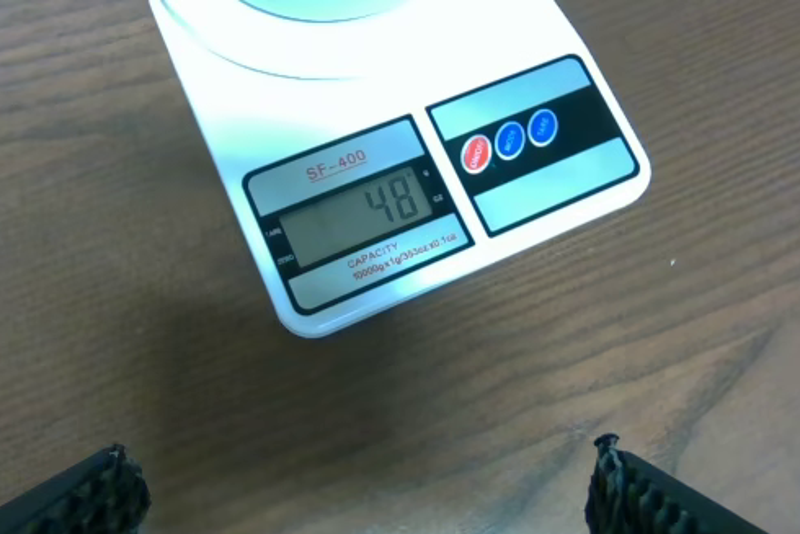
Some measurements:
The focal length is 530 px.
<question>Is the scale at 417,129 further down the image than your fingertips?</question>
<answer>No.</answer>
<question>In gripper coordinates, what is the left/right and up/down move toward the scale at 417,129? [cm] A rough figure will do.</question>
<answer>Right: 2 cm, then up: 4 cm.</answer>
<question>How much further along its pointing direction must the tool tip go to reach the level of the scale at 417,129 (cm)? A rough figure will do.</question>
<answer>Roughly 13 cm.</answer>
